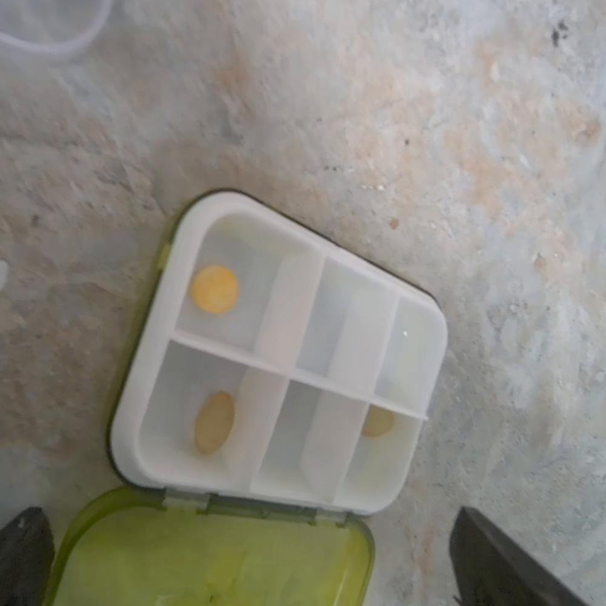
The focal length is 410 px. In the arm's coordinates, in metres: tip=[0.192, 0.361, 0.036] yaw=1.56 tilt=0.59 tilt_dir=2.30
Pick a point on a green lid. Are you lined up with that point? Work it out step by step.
Green lid: pixel (209, 569)
Spot straight below the gripper: (217, 486)
Error right in the image ≈ -0.001 m
Error up in the image ≈ -0.026 m
Image right, in the arm's axes = (cos(yaw), sin(yaw)) = (cos(1.56), sin(1.56)) = (0.011, 1.000)
Image up, in the arm's axes = (-sin(yaw), cos(yaw)) = (-1.000, 0.011)
Move = error right × image right + error up × image up = -0.001 × (0.011, 1.000) + (-0.026) × (-1.000, 0.011) = (0.026, -0.001) m
New position = tip + move = (0.192, 0.361) + (0.026, -0.001) = (0.218, 0.360) m
Length of the move = √(0.026² + (-0.001)²) = 0.026 m
Lined up (within 0.02 m)? 0.026 ≥ 0.02, so no
